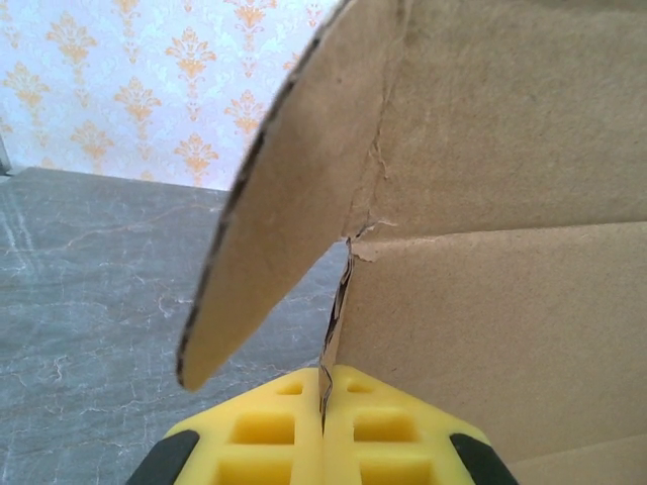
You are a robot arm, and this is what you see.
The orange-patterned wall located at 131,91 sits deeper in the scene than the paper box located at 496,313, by 0.40 metres.
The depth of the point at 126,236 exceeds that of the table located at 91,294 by 0.08 metres.
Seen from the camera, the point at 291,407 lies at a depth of 0.07 metres.
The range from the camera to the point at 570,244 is 0.09 metres.
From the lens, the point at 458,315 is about 0.09 metres away.
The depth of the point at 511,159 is 0.07 metres.
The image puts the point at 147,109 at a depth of 0.51 metres.
